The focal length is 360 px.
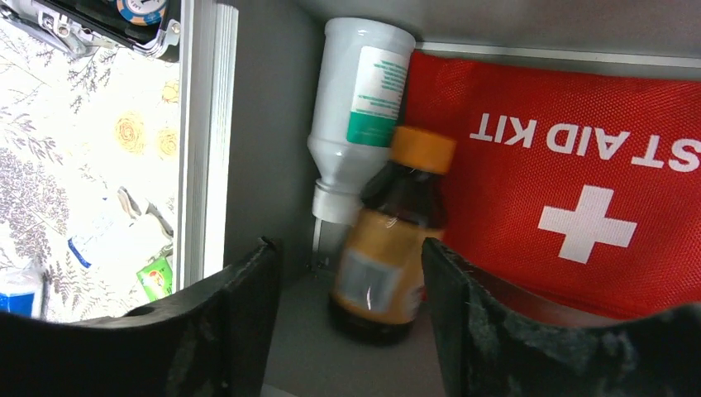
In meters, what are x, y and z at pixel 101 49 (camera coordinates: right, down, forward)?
(-0.199, -0.121, 0.278)

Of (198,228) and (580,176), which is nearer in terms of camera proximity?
(198,228)

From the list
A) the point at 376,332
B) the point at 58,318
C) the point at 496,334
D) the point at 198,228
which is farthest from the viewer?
the point at 58,318

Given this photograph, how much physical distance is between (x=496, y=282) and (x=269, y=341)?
3.13 inches

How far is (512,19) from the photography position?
0.139 m

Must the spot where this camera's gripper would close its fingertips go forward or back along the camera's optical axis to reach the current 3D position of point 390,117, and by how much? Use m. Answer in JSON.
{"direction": "forward", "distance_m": 0.028}

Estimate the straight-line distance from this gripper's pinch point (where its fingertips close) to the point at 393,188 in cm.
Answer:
3.6

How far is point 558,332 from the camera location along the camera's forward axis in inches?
1.97

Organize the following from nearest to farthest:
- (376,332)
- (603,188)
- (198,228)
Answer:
(198,228)
(603,188)
(376,332)

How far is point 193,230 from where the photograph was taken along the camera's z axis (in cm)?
12.8

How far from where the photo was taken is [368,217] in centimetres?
17.2

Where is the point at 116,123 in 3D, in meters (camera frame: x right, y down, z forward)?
(-0.191, -0.063, 0.285)

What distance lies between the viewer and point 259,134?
146 millimetres

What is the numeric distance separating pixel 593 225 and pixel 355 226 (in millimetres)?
108

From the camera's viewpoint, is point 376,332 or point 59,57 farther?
point 59,57

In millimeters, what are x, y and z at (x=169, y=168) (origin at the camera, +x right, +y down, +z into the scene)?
(-142, -26, 274)

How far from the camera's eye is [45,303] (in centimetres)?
35.1

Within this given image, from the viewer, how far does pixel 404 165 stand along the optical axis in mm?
165

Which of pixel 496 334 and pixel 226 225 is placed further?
pixel 226 225

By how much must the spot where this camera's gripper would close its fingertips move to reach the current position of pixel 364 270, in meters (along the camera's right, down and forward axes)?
(0.006, 0.015, 0.023)

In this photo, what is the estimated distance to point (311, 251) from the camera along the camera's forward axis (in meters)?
0.236

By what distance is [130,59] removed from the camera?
27.0 cm

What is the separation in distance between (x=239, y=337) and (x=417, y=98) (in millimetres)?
136

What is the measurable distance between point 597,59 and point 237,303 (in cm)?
18.7

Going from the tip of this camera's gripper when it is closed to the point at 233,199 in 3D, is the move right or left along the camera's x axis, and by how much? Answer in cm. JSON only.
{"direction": "left", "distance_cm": 4.5}

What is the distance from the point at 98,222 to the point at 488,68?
31.2 centimetres

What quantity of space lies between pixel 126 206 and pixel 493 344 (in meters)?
0.304
